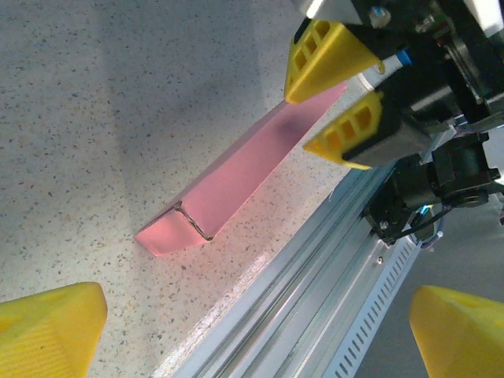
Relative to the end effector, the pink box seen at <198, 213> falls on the left.
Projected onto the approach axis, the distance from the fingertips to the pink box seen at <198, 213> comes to 0.085 m.
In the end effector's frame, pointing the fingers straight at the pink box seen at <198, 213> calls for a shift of 0.034 m to the left and 0.021 m down.
